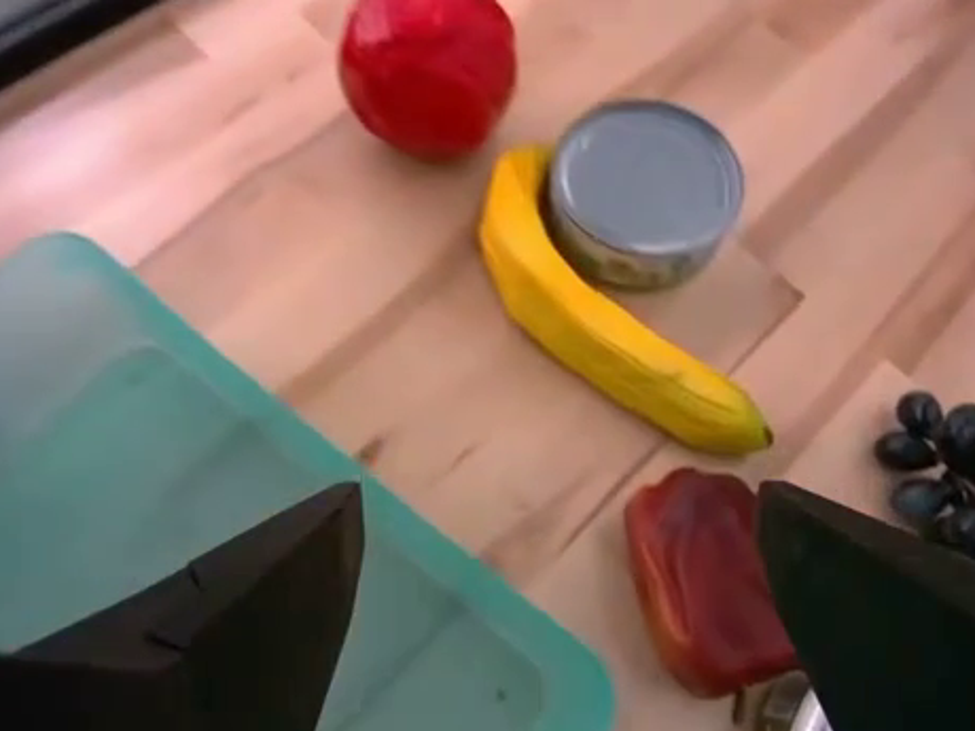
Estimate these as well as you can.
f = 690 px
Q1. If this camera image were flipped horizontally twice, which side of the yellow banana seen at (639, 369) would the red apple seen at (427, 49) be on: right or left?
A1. left

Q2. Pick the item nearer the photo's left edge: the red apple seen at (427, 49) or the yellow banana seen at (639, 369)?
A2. the red apple

